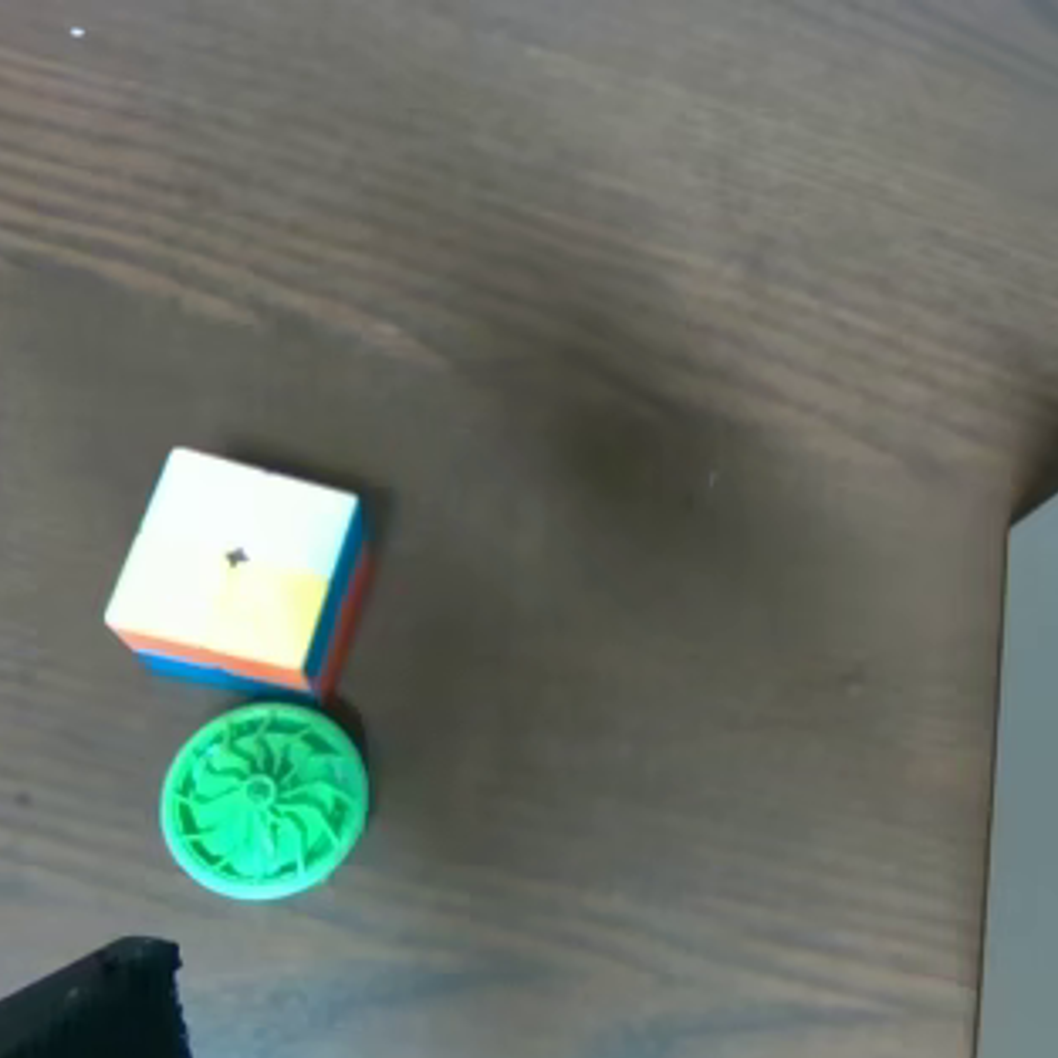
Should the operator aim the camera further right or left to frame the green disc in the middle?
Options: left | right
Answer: left
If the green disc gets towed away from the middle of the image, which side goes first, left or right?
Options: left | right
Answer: left
